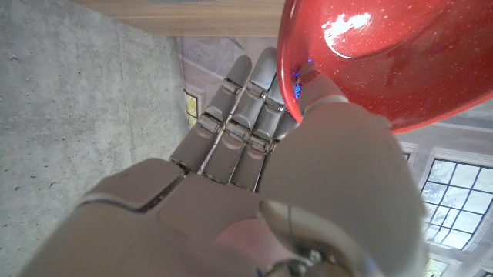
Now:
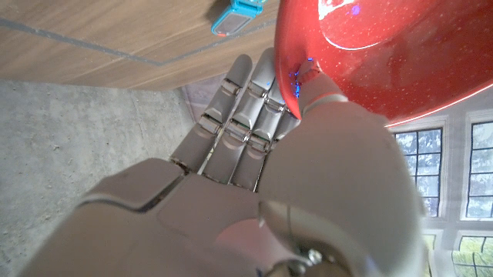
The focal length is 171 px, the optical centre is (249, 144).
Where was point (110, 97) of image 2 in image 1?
[91, 21]
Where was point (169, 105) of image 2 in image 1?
[159, 52]
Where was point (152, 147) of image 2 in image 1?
[131, 92]
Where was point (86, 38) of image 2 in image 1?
out of view
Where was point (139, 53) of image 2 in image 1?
out of view
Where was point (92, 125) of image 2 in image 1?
[62, 46]
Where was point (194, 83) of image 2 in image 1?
[190, 37]
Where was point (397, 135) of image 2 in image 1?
hidden
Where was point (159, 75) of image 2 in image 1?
[152, 14]
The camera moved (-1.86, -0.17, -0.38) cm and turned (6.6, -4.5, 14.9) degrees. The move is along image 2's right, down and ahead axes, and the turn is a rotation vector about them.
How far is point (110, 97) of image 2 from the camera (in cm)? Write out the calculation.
Same point in image 1: (91, 21)
Lens distortion: small, but non-square pixels can throw off triangulation
Depth ≈ 51.5 cm
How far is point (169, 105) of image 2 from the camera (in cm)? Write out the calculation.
Same point in image 1: (159, 52)
Lens distortion: small, but non-square pixels can throw off triangulation
Depth ≈ 72.7 cm
